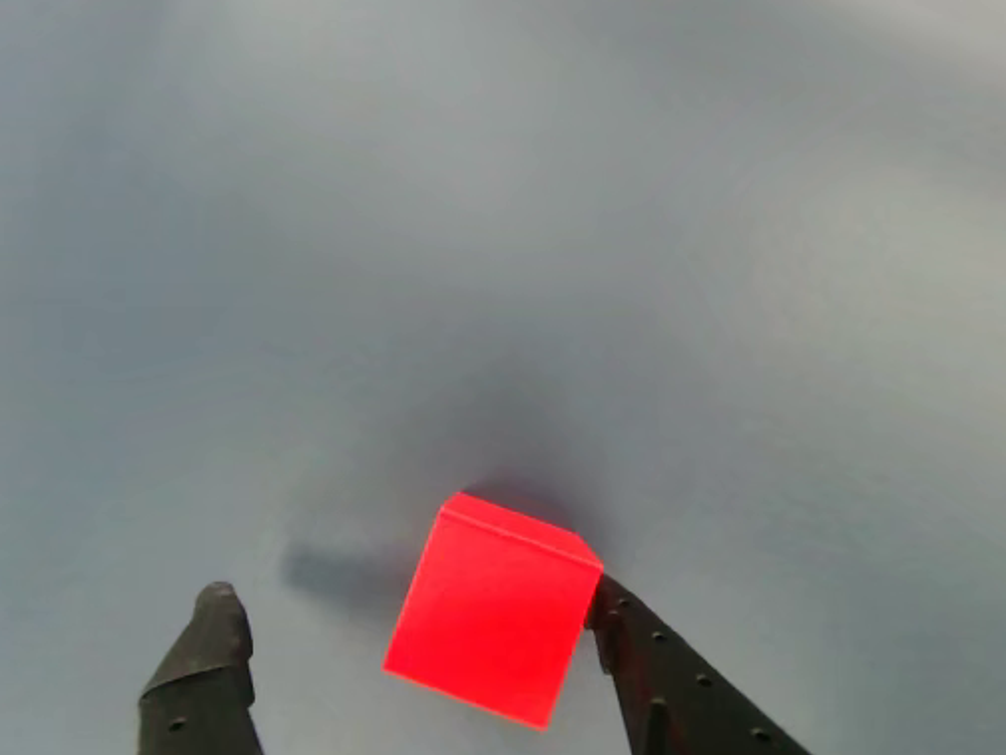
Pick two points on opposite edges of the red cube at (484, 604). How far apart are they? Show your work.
True span ≈ 3.9 cm
Edges: (412, 578), (579, 639)
Span in pixels = √((579 - 412)² + (639 - 578)²) = 178 px
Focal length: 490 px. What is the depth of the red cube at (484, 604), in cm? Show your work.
Distance = focal length × true span / span in pixels = 490 × 3.9 / 178 = 10.7 cm
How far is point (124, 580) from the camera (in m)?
0.132
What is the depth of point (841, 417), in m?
0.145
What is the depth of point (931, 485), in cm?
14.6
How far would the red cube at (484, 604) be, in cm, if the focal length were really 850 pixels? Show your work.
Distance = focal length × true span / span in pixels = 850 × 3.9 / 178 = 18.6 cm
